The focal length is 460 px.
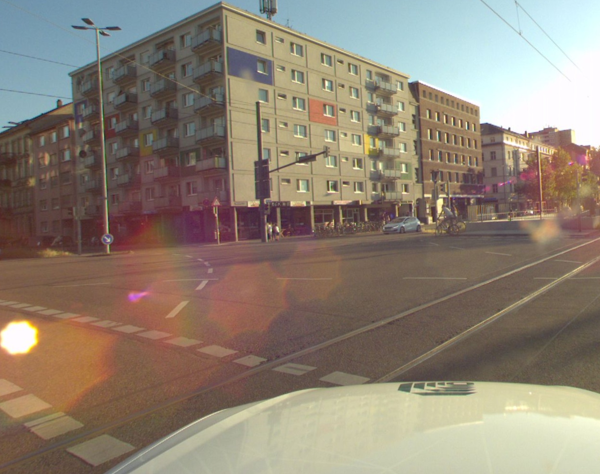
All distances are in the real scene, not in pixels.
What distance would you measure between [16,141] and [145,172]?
34.8 m

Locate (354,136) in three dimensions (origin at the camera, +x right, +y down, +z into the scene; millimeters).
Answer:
(6615, -11741, 54896)

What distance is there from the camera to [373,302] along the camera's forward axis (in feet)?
26.1

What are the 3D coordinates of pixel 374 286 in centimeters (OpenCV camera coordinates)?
(160, 102, 975)

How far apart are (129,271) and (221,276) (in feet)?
17.8

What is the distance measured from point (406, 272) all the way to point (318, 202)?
39.7m

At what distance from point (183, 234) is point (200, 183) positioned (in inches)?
382

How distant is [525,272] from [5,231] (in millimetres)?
87832

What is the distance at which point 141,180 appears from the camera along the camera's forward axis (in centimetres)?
5461

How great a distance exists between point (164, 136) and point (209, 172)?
1015cm

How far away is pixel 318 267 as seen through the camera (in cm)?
1392

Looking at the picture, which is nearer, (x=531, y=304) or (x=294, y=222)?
(x=531, y=304)

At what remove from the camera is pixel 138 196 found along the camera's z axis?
56.8m

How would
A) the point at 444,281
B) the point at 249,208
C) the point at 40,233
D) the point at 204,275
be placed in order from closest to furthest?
the point at 444,281, the point at 204,275, the point at 249,208, the point at 40,233

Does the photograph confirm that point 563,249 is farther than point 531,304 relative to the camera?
Yes

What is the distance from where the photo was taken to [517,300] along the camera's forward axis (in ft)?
23.2

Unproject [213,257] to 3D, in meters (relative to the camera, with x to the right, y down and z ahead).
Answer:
(-3.39, 0.85, 21.78)

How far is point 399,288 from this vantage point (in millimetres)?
9074

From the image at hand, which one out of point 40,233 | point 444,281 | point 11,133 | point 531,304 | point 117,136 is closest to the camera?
point 531,304

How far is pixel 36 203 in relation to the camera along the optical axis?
248 ft

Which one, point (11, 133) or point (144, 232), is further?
point (11, 133)

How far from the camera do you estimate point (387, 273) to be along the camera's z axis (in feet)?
37.7

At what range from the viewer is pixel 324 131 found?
51342 millimetres
